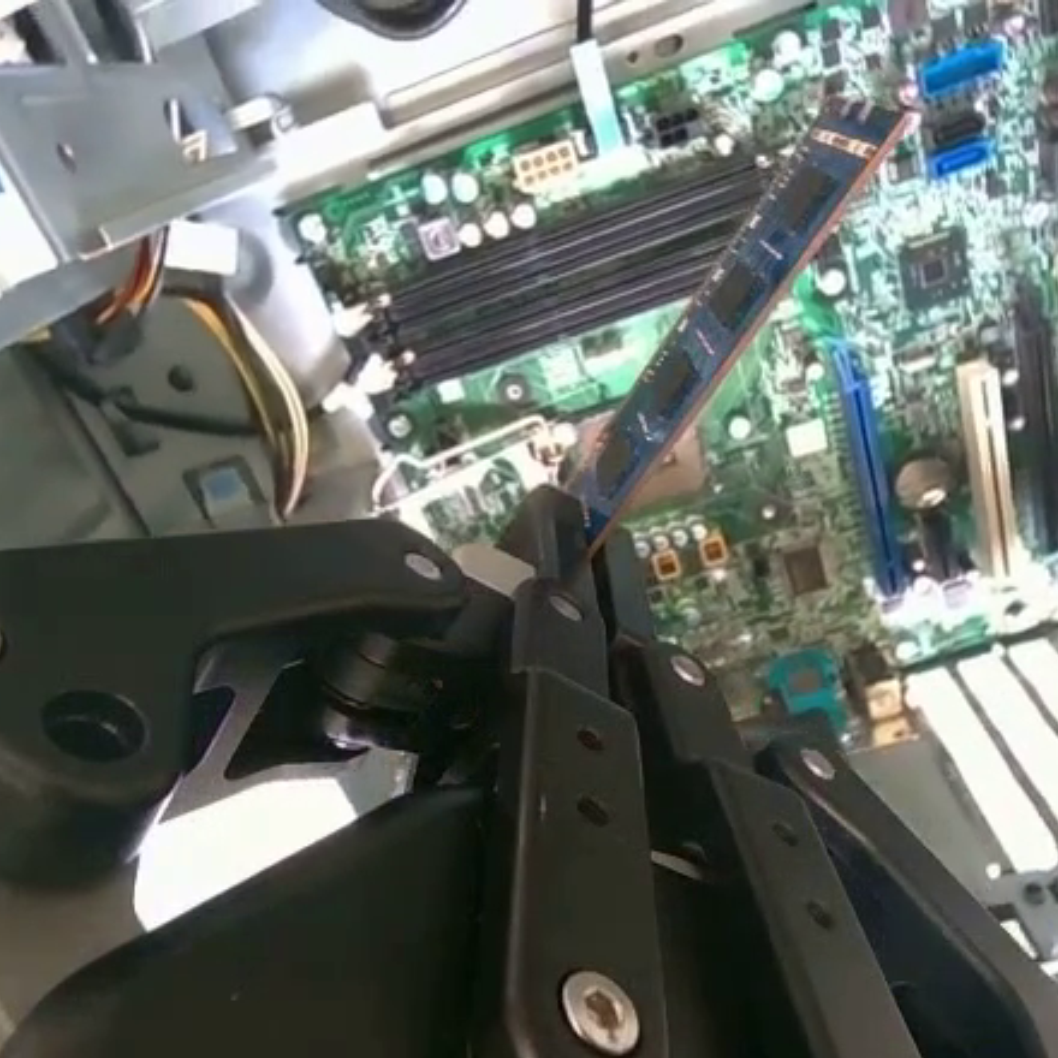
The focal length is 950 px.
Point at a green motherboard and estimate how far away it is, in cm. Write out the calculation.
Location: (871, 510)
Edges: (648, 78), (904, 734)
Size in the image = √((904 - 648)² + (734 - 78)²) = 704 px
True size ≈ 25.2 cm
Distance = focal length · true size / size in the image = 950 · 25.2 / 704 = 34.0 cm
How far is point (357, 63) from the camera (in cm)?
29.9
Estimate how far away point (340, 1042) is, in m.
0.060
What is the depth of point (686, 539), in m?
0.363
